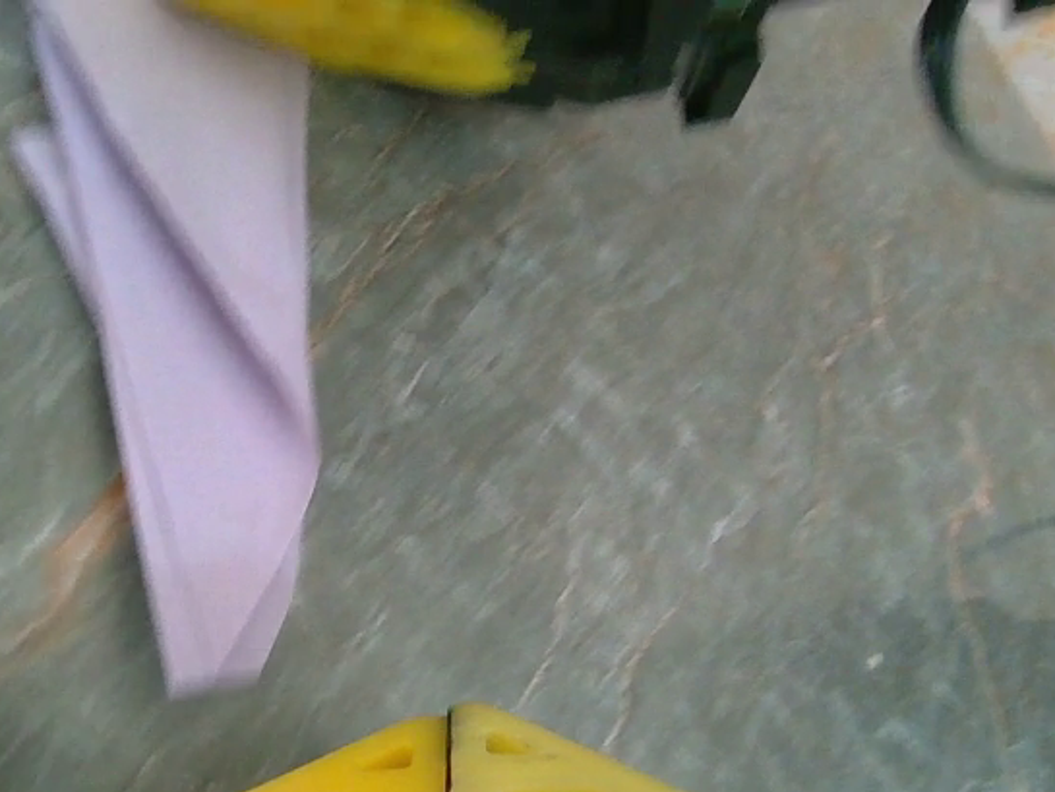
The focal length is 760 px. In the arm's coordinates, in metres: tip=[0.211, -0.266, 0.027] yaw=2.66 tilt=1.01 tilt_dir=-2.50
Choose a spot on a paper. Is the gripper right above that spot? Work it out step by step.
Paper: at (163, 173)
Spot straight below the gripper: (389, 756)
Offset right in the image ~ -0.044 m
Offset up in the image ~ 0.081 m
Image right, in the arm's axes = (cos(yaw), sin(yaw)) = (cos(2.66), sin(2.66)) = (-0.886, 0.463)
Image up, in the arm's axes = (-sin(yaw), cos(yaw)) = (-0.463, -0.886)
Move = offset right * image right + offset up * image up = -0.044 * (-0.886, 0.463) + 0.081 * (-0.463, -0.886) = (0.001, -0.092) m
Target = tip + move = (0.211, -0.266) + (0.001, -0.092) = (0.212, -0.358) m
Distance to move = sqrt(0.001**2 + (-0.092)**2) = 0.092 m
Lined up (within 0.02 m)? 0.092 >= 0.02, so no
